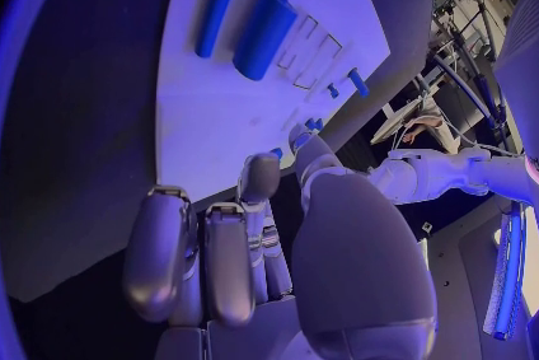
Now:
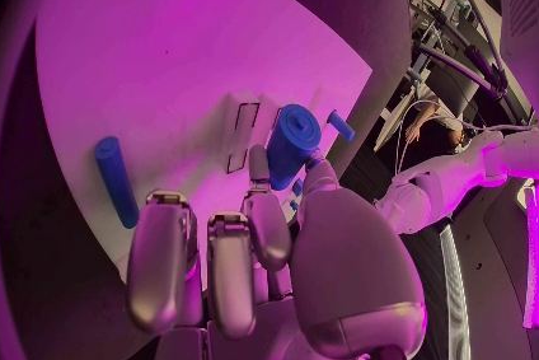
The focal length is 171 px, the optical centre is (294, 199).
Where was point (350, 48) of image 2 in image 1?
[379, 24]
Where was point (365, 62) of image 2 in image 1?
[387, 43]
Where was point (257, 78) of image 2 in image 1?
[318, 8]
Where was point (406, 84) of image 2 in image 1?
[414, 92]
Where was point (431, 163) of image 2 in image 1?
[423, 151]
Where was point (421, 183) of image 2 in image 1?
[412, 163]
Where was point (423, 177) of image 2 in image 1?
[415, 159]
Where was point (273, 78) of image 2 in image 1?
[327, 15]
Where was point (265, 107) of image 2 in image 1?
[318, 28]
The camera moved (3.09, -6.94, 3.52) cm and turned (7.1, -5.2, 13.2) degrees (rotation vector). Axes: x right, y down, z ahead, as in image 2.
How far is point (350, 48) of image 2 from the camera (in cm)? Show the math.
In image 1: (379, 24)
Lens distortion: too large to triangulate
Depth: about 17.4 cm
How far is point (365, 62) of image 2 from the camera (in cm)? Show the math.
In image 1: (387, 43)
Lens distortion: too large to triangulate
Depth: about 22.8 cm
